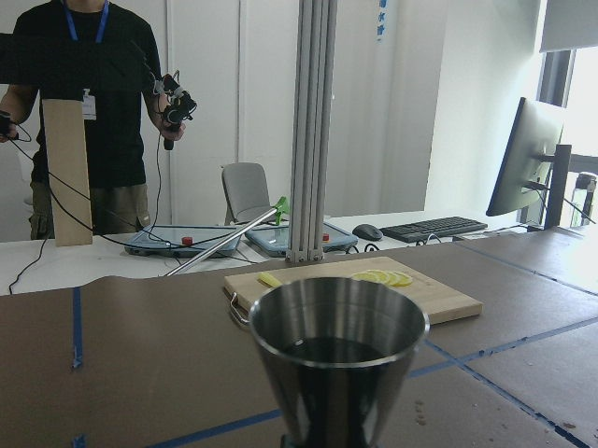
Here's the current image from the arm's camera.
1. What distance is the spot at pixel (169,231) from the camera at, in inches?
50.0 inches
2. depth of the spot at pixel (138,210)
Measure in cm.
165.7 centimetres
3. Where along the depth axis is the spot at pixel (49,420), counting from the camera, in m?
0.391 metres
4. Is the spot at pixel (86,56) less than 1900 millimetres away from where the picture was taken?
yep
